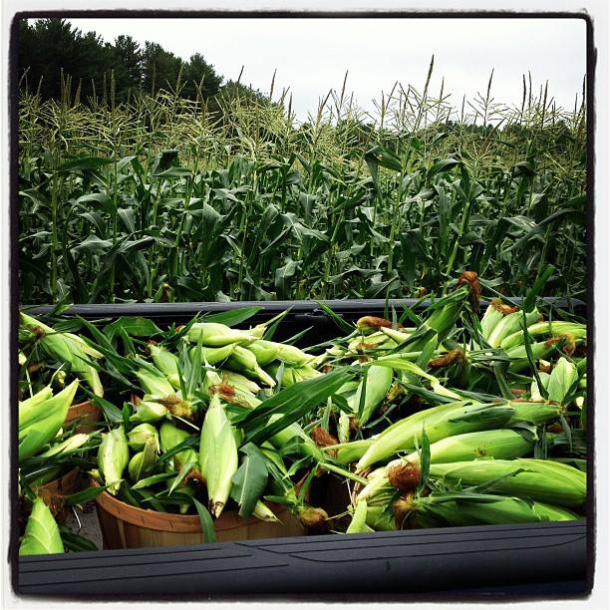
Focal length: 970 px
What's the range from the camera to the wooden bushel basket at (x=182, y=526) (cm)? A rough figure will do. It's about 200 centimeters away.
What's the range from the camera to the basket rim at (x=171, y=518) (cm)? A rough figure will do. It's about 200 centimeters away.
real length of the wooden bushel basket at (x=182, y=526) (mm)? 427 millimeters, roughly.
